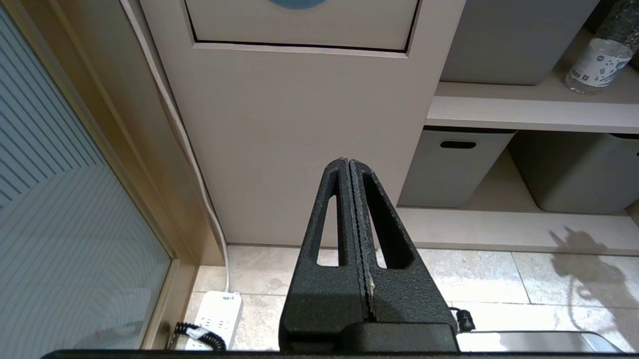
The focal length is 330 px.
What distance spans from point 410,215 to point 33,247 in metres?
0.802

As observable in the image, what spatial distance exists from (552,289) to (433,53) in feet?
2.413

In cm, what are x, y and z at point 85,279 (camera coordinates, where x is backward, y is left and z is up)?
(-47.0, 34.3, -14.1)

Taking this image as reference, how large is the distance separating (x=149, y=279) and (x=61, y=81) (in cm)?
41.1

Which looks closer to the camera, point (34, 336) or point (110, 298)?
point (34, 336)

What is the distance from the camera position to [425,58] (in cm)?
45.2

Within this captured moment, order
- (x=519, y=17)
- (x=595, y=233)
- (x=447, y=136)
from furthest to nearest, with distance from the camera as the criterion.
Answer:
(x=595, y=233) → (x=447, y=136) → (x=519, y=17)

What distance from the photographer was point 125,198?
54.9cm

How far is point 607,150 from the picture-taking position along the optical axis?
2.392ft

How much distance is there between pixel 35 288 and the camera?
0.390 metres

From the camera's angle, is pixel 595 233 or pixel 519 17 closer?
pixel 519 17

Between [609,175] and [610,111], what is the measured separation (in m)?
0.285

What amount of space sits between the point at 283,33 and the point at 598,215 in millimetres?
1005

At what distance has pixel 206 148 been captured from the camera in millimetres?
586

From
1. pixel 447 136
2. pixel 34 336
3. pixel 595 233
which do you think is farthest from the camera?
pixel 595 233

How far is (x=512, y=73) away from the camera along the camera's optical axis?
0.590 metres

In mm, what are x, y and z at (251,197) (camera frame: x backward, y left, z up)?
(-691, 146, -29)

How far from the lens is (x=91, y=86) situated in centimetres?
41.6

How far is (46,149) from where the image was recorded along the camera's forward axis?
38.8 centimetres

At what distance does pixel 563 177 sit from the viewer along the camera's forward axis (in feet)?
2.774

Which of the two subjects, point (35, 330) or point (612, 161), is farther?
point (612, 161)

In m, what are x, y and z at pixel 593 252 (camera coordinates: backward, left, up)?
(-0.871, -0.738, -0.187)

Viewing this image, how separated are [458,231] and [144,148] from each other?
0.784 m
